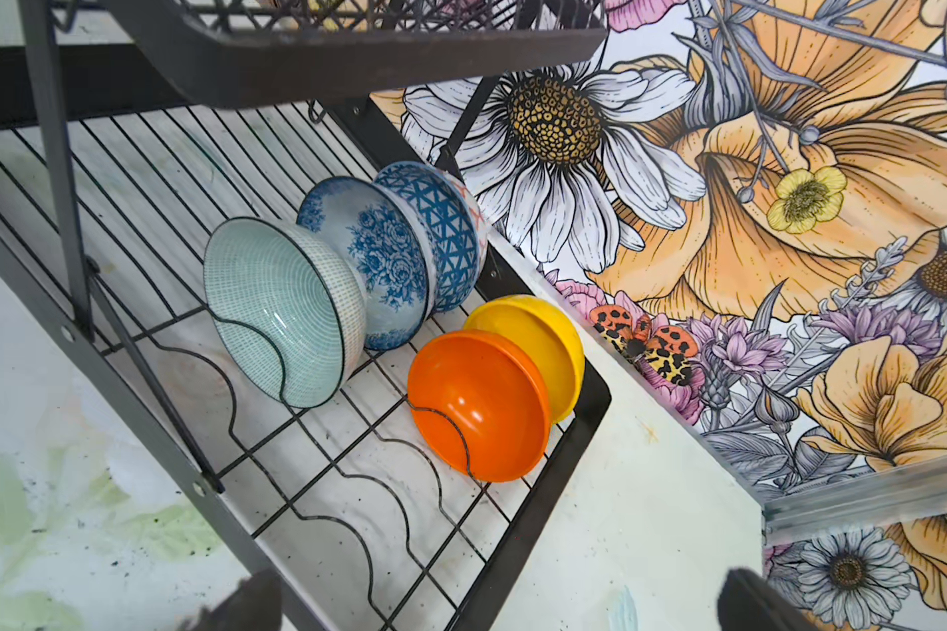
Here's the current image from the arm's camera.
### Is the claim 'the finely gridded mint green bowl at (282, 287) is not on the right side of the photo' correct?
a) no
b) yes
b) yes

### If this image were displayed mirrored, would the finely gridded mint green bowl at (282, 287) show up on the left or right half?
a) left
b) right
b) right

